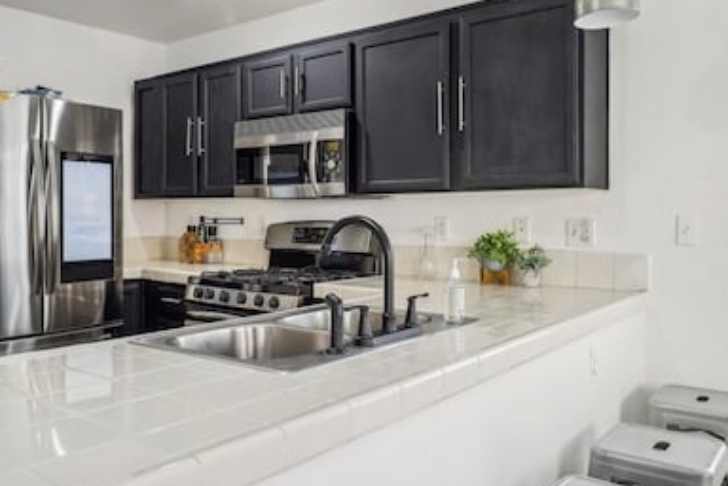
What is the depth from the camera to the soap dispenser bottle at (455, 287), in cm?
189.8
